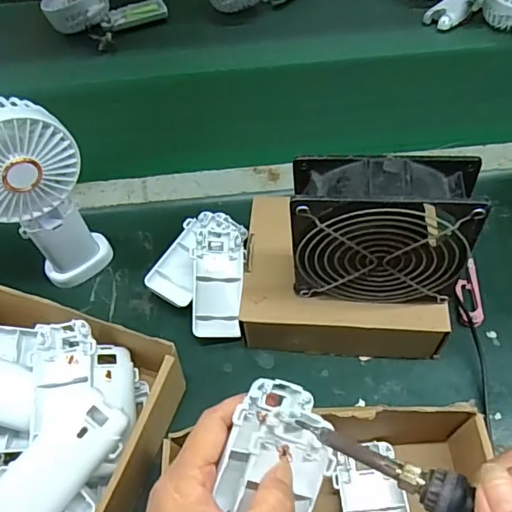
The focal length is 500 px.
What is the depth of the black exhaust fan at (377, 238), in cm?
35.6
